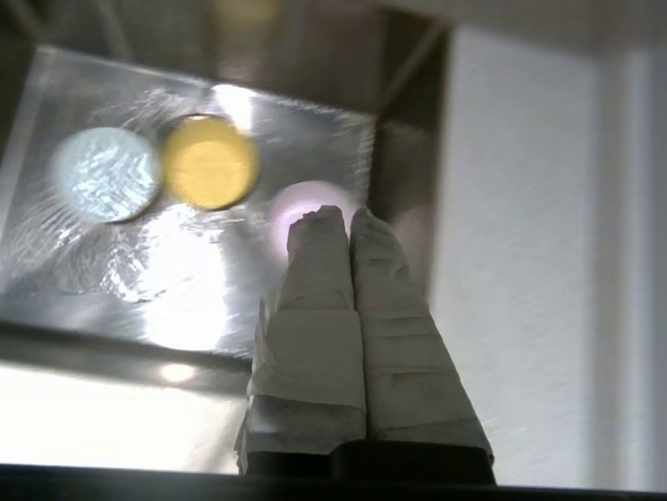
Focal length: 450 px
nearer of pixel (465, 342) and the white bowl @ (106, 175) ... Pixel (465, 342).
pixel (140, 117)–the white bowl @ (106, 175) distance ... 106 mm.
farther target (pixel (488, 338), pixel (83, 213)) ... Pixel (83, 213).
